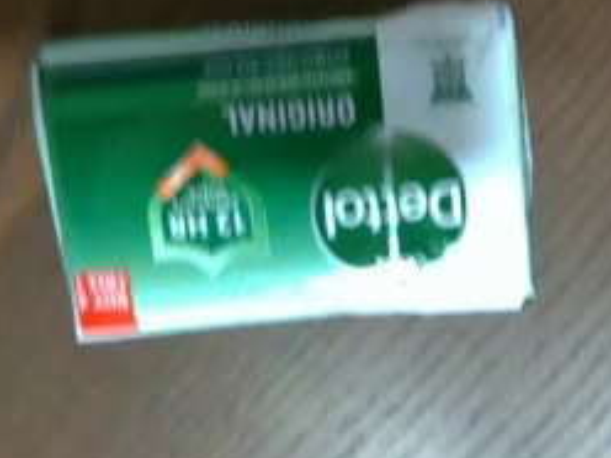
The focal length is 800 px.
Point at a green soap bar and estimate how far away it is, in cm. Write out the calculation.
Pixel: (287, 161)
Endpoints: (48, 187), (527, 151)
Apparent span = sqrt((527 - 48)^2 + (187 - 151)^2) = 480 px
Physical span: about 8.7 cm
Distance from the camera = focal length * physical span / apparent span = 800 * 8.7 / 480 = 14.5 cm
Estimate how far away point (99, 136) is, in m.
0.143
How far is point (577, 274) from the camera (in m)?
0.174
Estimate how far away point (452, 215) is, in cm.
14.3
